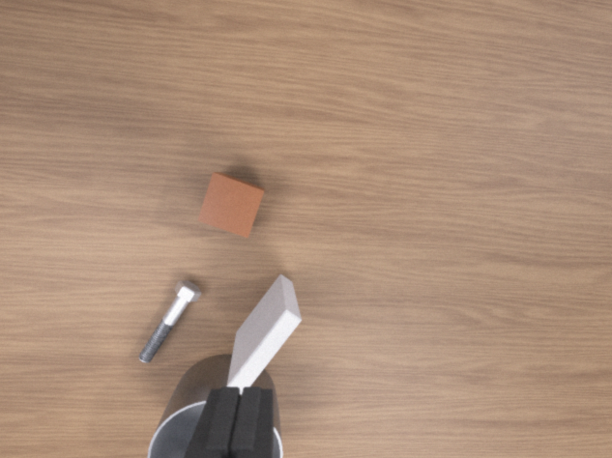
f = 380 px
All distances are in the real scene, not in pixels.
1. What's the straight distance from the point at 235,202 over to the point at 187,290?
approx. 61 mm
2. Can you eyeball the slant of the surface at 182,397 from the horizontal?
approx. 89°
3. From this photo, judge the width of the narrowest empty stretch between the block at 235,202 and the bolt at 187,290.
approx. 40 mm
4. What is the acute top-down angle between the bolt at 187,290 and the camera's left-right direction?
approx. 56°
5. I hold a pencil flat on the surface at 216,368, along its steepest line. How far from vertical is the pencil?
approx. 3°
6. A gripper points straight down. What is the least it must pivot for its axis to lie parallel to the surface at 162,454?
approx. 1°
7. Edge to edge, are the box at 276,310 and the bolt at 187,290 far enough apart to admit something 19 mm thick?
yep
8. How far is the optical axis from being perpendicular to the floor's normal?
approx. 80°
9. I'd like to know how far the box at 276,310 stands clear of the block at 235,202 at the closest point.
approx. 32 mm
